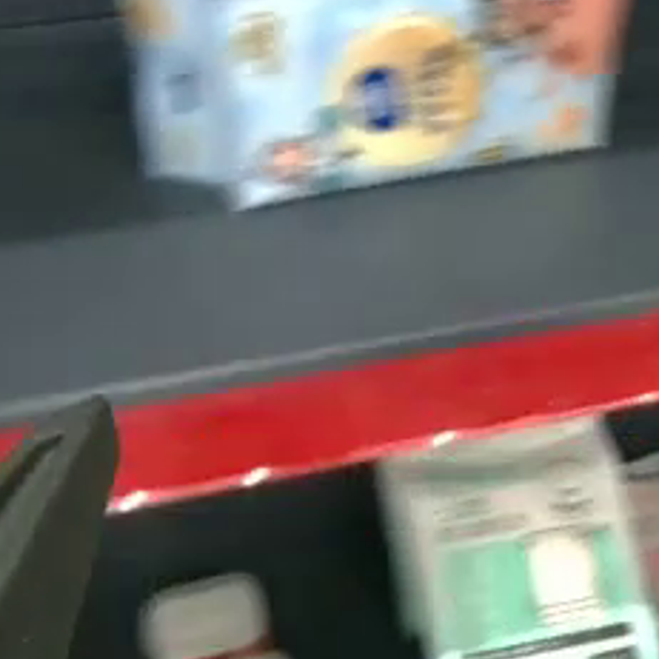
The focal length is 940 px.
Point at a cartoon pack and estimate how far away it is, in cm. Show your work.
Location: (349, 67)
Edges: (136, 87), (617, 54)
Apparent size = √((617 - 136)² + (87 - 54)²) = 482 px
Physical size ≈ 25.5 cm
Distance from the camera = focal length × physical size / apparent size = 940 × 25.5 / 482 = 49.7 cm
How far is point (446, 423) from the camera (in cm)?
41.9
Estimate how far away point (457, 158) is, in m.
0.51
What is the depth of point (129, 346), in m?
0.42
